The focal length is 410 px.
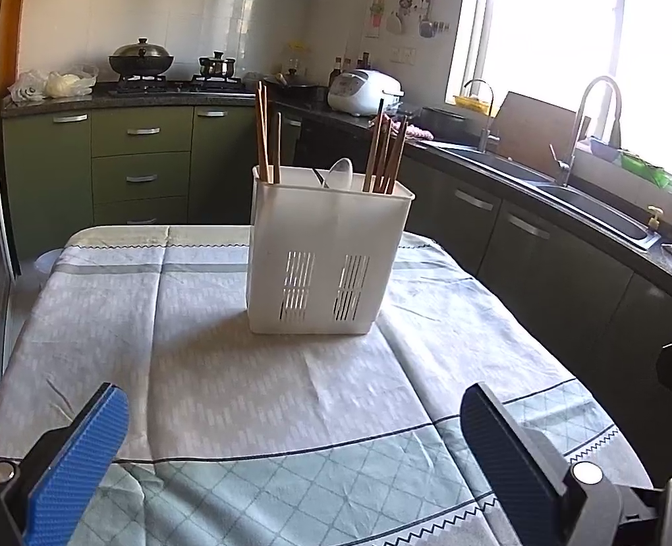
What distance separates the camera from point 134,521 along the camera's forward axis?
20.0cm

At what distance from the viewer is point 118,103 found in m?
1.417

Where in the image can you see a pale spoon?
(340, 171)

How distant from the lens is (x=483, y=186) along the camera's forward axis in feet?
3.420

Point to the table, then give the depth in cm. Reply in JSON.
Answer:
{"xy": [231, 438], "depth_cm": 28.3}

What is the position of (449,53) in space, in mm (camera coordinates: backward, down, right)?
(-1637, -1009, 550)

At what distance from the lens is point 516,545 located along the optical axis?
0.230m

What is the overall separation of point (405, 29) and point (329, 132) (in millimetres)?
828

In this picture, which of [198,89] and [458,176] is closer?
[458,176]

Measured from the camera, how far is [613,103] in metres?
1.194

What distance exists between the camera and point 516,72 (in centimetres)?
150.0

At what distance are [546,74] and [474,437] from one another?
1.780m

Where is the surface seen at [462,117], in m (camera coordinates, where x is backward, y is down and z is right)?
(-1.579, -0.654, 0.550)

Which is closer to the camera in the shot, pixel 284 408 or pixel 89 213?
pixel 284 408

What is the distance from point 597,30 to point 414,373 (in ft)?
5.357

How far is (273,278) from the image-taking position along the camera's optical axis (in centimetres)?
37.1

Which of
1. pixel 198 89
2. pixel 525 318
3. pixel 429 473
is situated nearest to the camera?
pixel 429 473

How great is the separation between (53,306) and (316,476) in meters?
0.325

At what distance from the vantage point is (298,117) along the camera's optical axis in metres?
1.680
